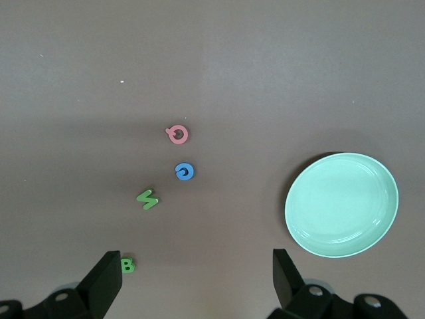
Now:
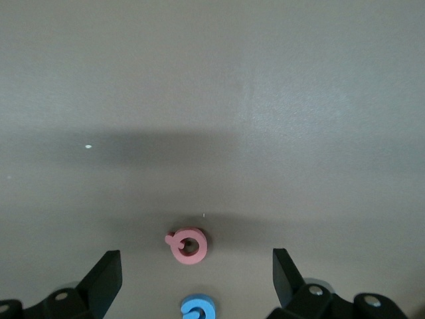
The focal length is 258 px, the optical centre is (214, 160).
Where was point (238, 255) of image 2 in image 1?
[205, 139]
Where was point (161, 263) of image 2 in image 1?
[164, 145]
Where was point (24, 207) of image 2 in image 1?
[87, 117]
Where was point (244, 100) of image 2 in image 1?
[204, 53]
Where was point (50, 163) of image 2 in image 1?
[101, 91]
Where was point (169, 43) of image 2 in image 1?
[163, 23]
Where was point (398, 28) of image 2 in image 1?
[282, 14]
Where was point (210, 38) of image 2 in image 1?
[185, 20]
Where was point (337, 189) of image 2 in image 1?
[255, 101]
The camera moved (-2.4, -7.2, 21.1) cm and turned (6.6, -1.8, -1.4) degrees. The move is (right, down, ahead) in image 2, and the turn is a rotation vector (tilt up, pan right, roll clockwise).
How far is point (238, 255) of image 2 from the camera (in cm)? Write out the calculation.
Same point in image 1: (205, 139)
Lens distortion: small
Without the rotation = (205, 139) rotated by (-6.6, 1.8, 1.4) degrees = (213, 169)
Shift in y = 169 - 255 = -86 px
Pixels from centre = 169 - 160 = 9 px
Depth = (focal length · move down - pixels from centre · move ahead) / shift = (258 · (-7.2) - 9 · 21.1) / (-86) = (-1857.6 - 189.9) / (-86) = -2047.5 / (-86) = 23.8 cm
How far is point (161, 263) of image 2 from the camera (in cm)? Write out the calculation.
Same point in image 1: (164, 145)
Lens distortion: small
Without the rotation = (164, 145) rotated by (-6.6, 1.8, 1.4) degrees = (172, 174)
Shift in y = 174 - 263 = -89 px
Pixels from centre = 174 - 160 = 14 px
Depth = (focal length · move down - pixels from centre · move ahead) / shift = (258 · (-7.2) - 14 · 21.1) / (-89) = (-1857.6 - 295.4) / (-89) = -2153 / (-89) = 24.2 cm
